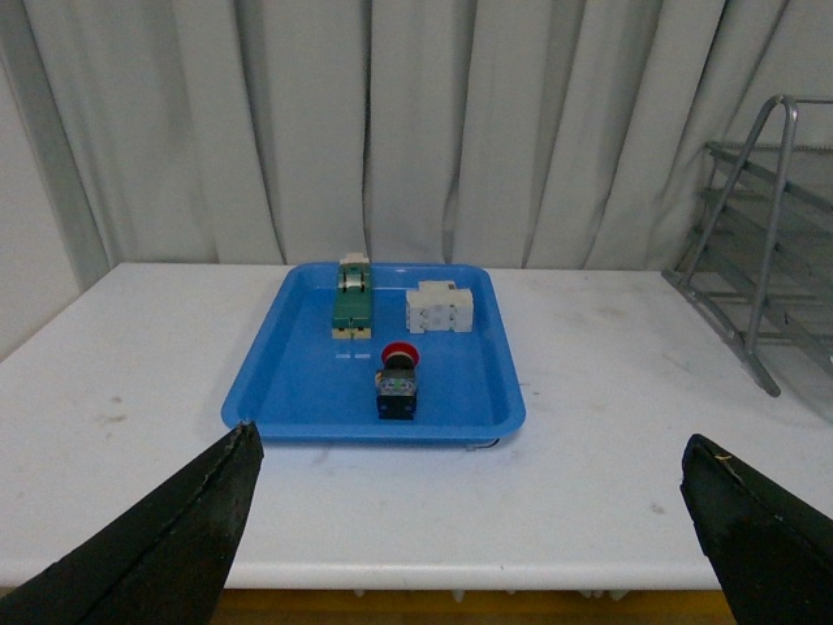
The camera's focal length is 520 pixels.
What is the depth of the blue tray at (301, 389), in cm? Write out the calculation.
Actual span ≈ 26.5 cm
Opposite edges: (250, 350), (510, 354)
Span in pixels = √((510 − 250)² + (354 − 350)²) = 260 px
Depth = focal length × actual span / span in pixels = 520 × 26.5 / 260 = 53.0 cm
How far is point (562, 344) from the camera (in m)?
0.604
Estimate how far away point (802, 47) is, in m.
0.595
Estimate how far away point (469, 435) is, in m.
0.440
